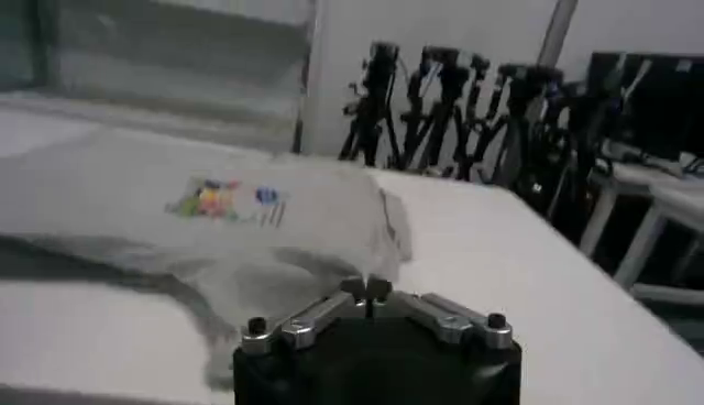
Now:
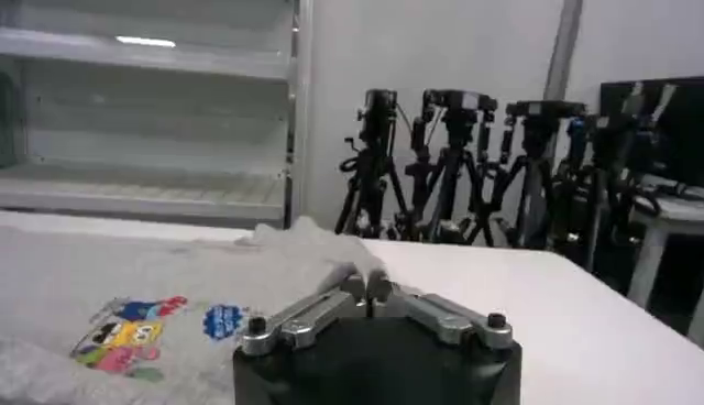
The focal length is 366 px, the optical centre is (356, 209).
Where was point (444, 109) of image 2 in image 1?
[441, 65]
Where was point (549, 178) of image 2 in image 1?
[526, 137]
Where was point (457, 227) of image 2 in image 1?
[441, 173]
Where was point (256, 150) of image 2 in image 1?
[268, 89]
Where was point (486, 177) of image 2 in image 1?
[472, 131]
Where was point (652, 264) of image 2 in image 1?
[602, 218]
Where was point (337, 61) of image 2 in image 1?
[347, 8]
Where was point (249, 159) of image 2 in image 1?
[261, 97]
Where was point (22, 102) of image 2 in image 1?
[54, 26]
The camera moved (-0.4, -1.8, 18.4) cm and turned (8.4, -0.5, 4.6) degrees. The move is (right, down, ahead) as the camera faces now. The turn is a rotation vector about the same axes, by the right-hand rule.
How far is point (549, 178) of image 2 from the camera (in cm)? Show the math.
In image 1: (526, 137)
Lens distortion: small
Without the rotation = (526, 137) rotated by (-8.4, 0.5, -4.6) degrees = (522, 178)
Disparity in x = 522 − 549 = -27 px
Pixels from centre = 522 − 356 = 166 px
Depth = (focal length × move right − pixels from centre × move ahead) ÷ disparity = (366 × (-0.4) − 166 × 18.4) ÷ (-27) = (-146.4 − 3054.4) ÷ (-27) = -3200.8 ÷ (-27) = 118.5 cm
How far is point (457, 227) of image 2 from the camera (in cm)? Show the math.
In image 1: (441, 173)
Lens distortion: small
Without the rotation = (441, 173) rotated by (-8.4, 0.5, -4.6) degrees = (443, 220)
Disparity in x = 443 − 457 = -14 px
Pixels from centre = 443 − 356 = 87 px
Depth = (focal length × move right − pixels from centre × move ahead) ÷ disparity = (366 × (-0.4) − 87 × 18.4) ÷ (-14) = (-146.4 − 1600.8) ÷ (-14) = -1747.2 ÷ (-14) = 124.8 cm
